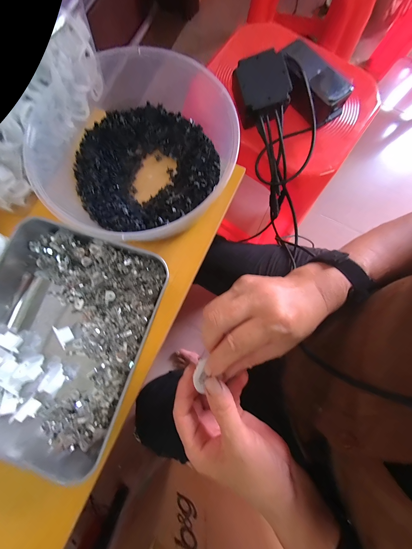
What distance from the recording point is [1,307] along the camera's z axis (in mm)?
284

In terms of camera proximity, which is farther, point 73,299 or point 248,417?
point 73,299

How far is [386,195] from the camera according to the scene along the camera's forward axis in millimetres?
1081

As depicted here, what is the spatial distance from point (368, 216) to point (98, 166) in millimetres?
1366

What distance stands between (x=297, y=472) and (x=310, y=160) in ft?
1.381

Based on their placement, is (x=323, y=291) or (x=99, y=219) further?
(x=99, y=219)

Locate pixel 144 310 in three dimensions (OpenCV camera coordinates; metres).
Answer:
(-0.079, 0.046, 0.274)

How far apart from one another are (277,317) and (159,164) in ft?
0.917

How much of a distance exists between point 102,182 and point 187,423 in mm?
311

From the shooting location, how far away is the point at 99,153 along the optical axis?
0.299m

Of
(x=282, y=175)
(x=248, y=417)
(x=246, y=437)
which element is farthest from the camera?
(x=282, y=175)

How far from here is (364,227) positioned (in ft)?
3.942

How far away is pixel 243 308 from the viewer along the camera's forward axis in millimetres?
167

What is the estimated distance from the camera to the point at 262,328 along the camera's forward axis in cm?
15.8

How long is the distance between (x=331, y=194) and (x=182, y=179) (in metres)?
1.158

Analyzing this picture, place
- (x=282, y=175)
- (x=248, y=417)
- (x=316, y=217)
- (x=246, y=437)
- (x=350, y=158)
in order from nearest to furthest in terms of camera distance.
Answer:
(x=246, y=437)
(x=248, y=417)
(x=282, y=175)
(x=316, y=217)
(x=350, y=158)

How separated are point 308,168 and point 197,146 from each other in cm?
19.7

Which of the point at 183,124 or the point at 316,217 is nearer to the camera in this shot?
the point at 183,124

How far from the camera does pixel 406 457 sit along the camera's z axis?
14.0 cm

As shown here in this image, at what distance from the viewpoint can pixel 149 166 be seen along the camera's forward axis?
0.315 m

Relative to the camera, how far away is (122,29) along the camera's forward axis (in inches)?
37.20

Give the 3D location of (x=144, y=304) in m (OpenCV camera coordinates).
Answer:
(-0.081, 0.039, 0.275)

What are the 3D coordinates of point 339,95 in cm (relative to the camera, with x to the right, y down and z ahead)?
(20.4, -27.4, 32.4)
